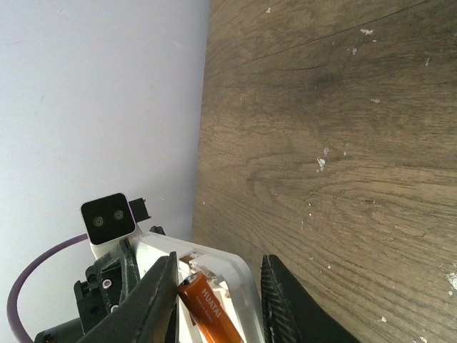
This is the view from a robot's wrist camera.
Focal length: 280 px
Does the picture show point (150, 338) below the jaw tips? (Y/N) Y.
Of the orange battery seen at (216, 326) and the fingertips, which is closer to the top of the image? The fingertips.
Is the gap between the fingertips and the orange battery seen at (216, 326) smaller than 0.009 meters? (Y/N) N.
